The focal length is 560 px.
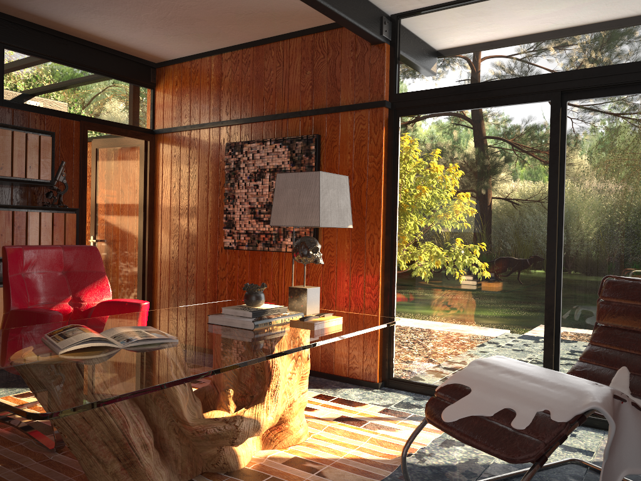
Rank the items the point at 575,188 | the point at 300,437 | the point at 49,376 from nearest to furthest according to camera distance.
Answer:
the point at 49,376, the point at 300,437, the point at 575,188

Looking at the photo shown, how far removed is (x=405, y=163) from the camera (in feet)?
12.4

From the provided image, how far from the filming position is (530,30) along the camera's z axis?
131 inches

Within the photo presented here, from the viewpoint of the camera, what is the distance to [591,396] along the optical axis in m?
1.86

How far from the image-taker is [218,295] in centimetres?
467

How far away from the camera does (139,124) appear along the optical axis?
5.01 metres

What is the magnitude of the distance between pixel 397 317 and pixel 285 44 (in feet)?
7.31

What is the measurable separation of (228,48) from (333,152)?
1388mm

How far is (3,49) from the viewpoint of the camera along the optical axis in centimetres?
400

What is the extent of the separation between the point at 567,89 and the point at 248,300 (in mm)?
2190

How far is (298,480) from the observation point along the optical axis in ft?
7.81

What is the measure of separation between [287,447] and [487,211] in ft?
6.11

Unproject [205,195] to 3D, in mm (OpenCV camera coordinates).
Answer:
(-989, -389, 4754)

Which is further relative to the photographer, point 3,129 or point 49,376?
point 3,129

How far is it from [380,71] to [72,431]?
2.93 metres

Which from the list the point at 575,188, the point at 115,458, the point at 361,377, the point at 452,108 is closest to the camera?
the point at 115,458

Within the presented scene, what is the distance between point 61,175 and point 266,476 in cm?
288

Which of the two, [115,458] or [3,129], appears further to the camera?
[3,129]

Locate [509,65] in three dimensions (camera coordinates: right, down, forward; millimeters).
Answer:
(1156, -1072, 3400)

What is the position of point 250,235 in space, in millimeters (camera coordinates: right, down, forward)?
(-550, -42, 4375)

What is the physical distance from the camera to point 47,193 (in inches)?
161

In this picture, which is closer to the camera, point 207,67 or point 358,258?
point 358,258

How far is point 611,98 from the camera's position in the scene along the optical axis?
313 centimetres
